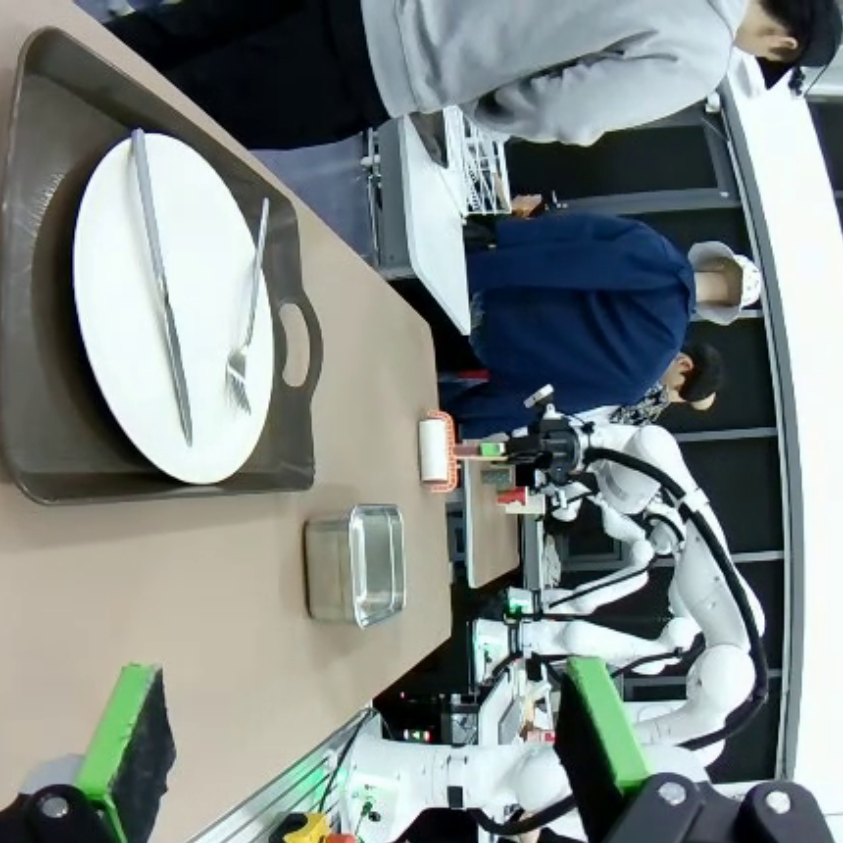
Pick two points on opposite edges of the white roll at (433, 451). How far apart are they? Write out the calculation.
Real size ≈ 11.0 cm
Edges: (433, 418), (433, 483)
Size in the image = 483 - 418 = 65 px
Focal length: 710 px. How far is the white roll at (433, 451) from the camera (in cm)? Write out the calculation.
Distance = focal length * real size / size in the image = 710 * 11.0 / 65 = 120.2 cm
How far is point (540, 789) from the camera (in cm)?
102.5
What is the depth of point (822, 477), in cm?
344.4
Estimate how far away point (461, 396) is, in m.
2.211
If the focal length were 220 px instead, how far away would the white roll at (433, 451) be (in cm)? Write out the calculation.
Distance = focal length * real size / size in the image = 220 * 11.0 / 65 = 37.2 cm
